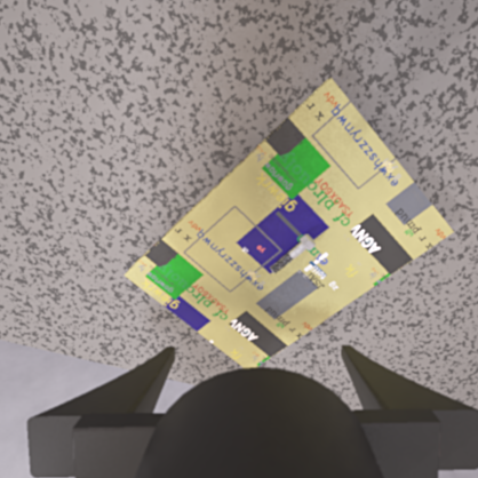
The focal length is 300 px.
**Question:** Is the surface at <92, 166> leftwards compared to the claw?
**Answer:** yes

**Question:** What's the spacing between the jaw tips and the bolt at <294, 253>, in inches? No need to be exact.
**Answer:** The distance from the fingertips to the bolt at <294, 253> is 3 in.

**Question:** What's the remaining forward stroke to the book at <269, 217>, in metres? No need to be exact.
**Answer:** Measured along the approach axis, the fingertips are short of the book at <269, 217> by 0.07 m.

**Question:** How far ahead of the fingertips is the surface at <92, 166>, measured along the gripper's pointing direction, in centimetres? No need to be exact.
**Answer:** Along the gripper's pointing direction, the surface at <92, 166> lies ahead of the fingertips by 7 cm.

